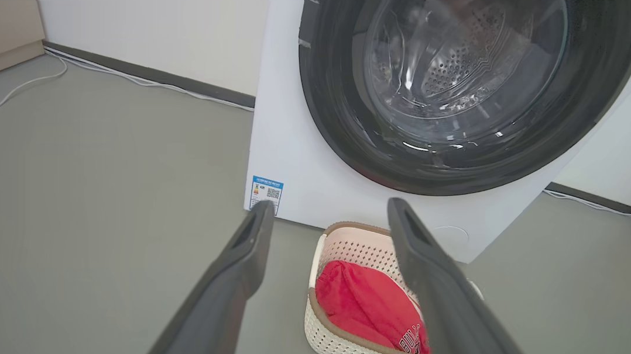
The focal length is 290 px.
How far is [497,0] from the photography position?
1.374 feet

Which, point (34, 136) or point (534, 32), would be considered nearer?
point (534, 32)

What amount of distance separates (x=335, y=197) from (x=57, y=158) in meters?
0.773

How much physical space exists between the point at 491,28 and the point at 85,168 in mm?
1010

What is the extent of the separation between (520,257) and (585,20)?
2.611 feet

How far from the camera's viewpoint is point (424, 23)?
18.27 inches

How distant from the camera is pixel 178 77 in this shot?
4.326 ft

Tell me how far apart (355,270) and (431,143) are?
0.320 m

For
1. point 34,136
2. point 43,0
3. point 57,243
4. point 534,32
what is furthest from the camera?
point 43,0

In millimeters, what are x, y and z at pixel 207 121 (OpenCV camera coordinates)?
(-414, -216, 1137)

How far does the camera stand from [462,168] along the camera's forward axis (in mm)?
558

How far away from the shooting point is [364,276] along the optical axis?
0.625 m

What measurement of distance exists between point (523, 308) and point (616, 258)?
72.5cm

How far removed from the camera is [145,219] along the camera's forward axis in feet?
2.369

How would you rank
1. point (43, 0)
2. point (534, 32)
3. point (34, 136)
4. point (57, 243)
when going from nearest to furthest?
point (534, 32)
point (57, 243)
point (34, 136)
point (43, 0)

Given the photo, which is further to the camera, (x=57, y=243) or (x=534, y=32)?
(x=57, y=243)

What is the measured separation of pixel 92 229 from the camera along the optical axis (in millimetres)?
668

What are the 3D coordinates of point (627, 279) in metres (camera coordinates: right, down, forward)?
(1.202, 0.396, 0.959)

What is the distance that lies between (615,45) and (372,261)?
0.578 meters

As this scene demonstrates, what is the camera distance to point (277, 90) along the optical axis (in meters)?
0.565

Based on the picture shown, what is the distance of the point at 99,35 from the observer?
126.9 cm

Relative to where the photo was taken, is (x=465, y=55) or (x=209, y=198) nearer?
(x=465, y=55)

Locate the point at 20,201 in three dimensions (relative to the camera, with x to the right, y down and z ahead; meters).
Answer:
(-0.687, 0.058, 0.679)
